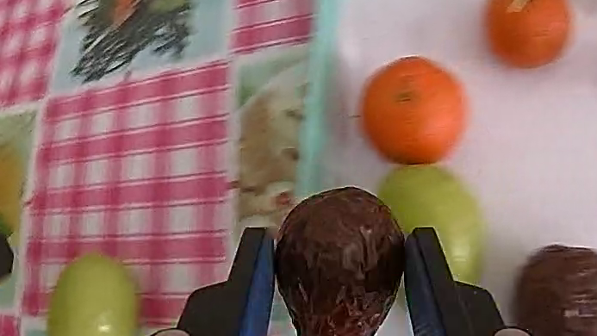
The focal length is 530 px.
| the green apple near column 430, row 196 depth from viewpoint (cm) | 16.4 |
